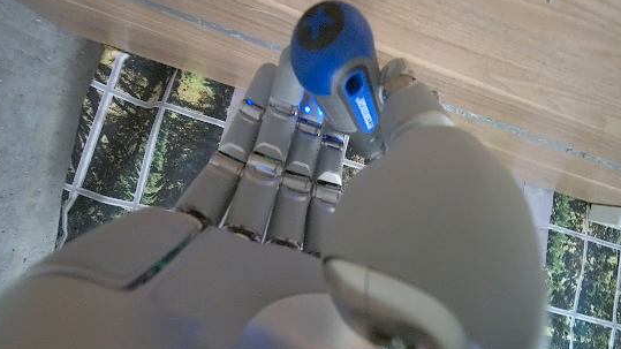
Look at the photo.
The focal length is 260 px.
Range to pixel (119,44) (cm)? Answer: The camera is 50.4 cm from pixel (119,44).
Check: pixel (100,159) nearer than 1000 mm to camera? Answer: Yes
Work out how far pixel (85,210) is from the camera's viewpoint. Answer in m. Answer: Estimated at 0.531 m.
